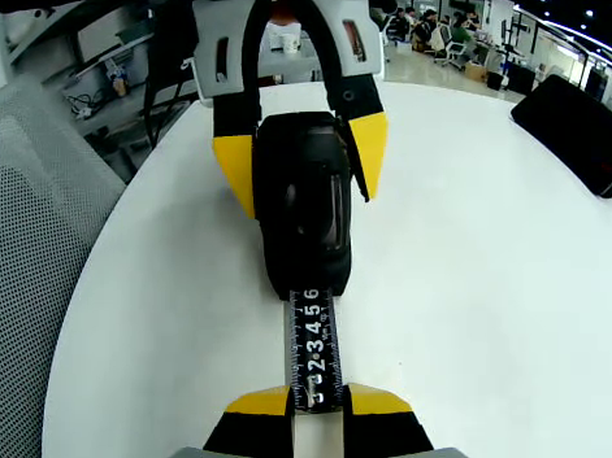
Report the depth value at the black tape measure case seen at 302,204. (in cm)
=> 11.5
Please tell me the depth of the spot at 355,406 as seen from the camera. (in cm)
=> 7.6
What is the distance between the black tape measure case seen at 302,204 and the spot at 251,186, measured point to point, in cm?
=> 3.7
the depth at the spot at 468,125, in cm?
=> 32.3
